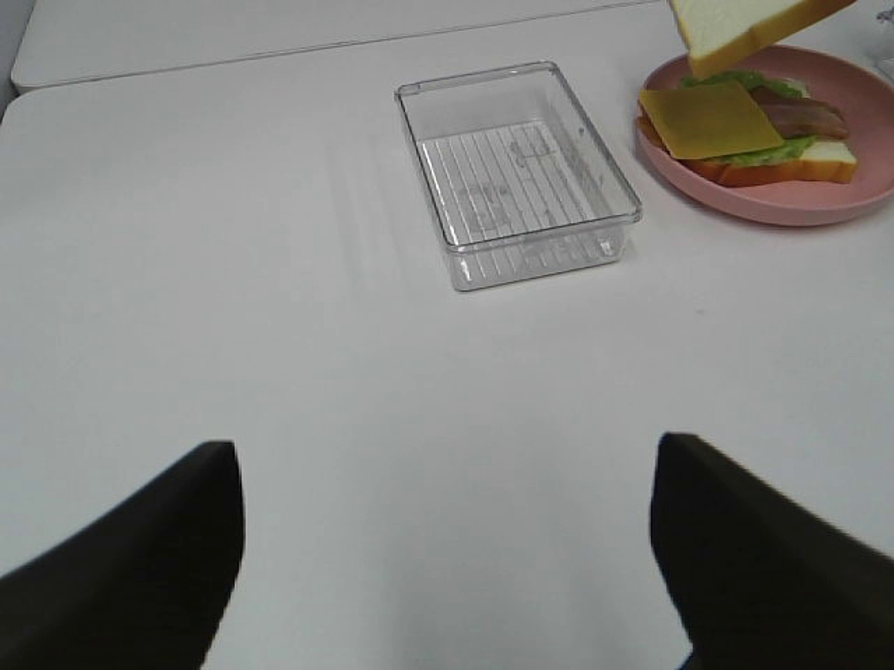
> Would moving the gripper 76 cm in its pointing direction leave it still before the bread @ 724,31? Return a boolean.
False
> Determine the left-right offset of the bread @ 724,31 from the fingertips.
Roughly 17.8 cm right.
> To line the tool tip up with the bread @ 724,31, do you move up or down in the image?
Shift up.
